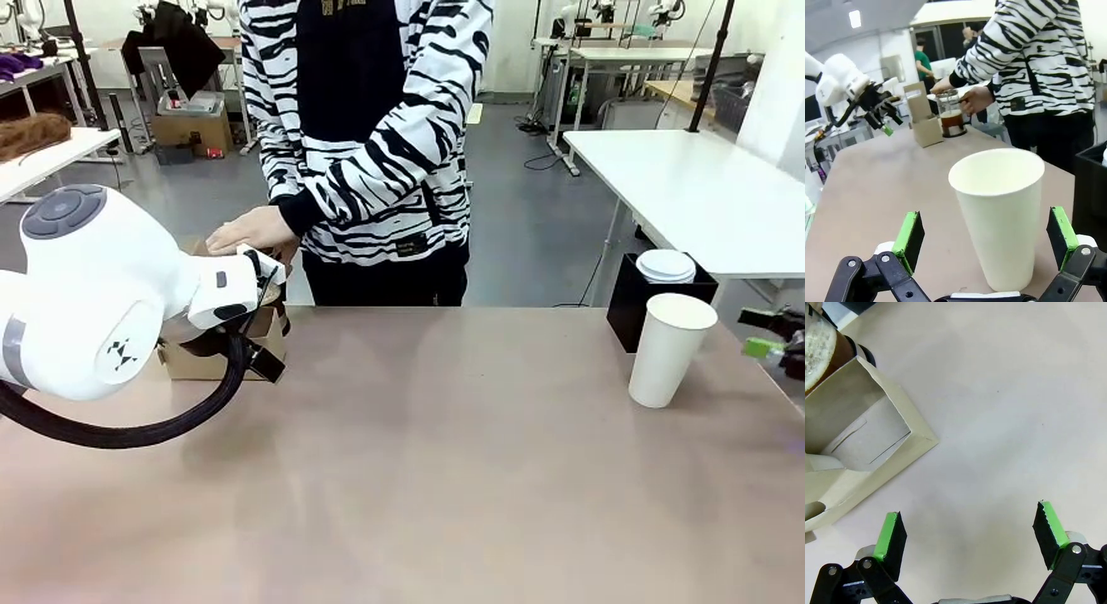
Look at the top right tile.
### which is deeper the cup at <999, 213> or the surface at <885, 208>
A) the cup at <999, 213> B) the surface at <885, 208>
B

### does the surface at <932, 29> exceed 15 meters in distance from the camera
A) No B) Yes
A

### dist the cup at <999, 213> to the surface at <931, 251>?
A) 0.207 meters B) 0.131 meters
A

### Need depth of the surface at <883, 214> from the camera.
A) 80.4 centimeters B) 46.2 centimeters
B

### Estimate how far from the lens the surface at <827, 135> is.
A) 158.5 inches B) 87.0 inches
B

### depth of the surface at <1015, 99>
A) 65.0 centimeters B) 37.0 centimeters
A

